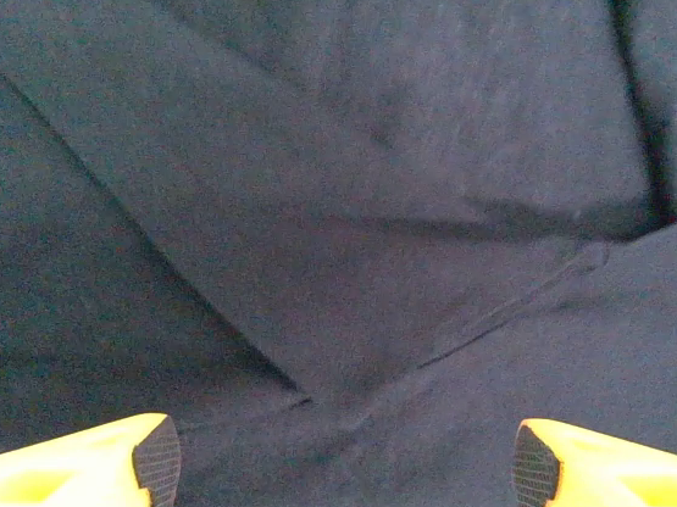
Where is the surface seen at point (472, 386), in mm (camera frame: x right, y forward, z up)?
(52, 184, -52)

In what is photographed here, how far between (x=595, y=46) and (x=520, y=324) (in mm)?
130

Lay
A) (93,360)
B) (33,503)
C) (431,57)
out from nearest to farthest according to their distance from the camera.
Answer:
1. (33,503)
2. (93,360)
3. (431,57)

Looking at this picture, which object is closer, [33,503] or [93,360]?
[33,503]

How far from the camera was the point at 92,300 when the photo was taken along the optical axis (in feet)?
0.493

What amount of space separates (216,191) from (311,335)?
0.059 m

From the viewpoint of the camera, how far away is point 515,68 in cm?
20.1

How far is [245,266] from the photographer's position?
0.540 feet

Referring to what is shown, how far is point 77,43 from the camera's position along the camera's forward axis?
0.156 meters

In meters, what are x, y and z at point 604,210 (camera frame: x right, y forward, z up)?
(0.116, 0.208, 0.019)

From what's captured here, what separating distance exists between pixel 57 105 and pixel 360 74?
104 millimetres

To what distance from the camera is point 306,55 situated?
0.581ft

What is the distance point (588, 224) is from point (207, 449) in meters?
0.176

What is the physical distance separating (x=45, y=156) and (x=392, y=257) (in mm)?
120

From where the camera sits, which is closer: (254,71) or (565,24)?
(254,71)

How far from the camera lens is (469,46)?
0.643 feet

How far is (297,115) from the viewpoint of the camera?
174mm

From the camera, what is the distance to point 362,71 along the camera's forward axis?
182 mm

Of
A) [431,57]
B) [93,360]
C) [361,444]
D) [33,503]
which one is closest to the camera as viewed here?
[33,503]

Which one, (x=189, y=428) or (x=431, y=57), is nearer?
(x=189, y=428)

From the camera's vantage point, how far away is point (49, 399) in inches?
5.66

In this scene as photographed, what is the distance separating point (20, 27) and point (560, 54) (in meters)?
0.205

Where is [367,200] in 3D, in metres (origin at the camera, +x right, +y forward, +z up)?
(0.011, 0.179, 0.020)
